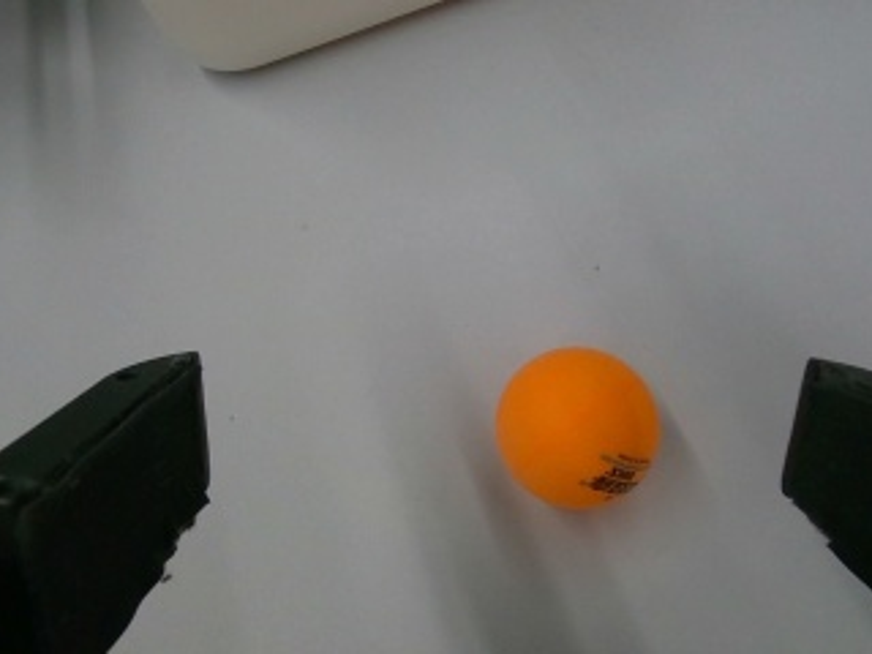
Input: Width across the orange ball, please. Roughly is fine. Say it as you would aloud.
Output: Four centimetres.
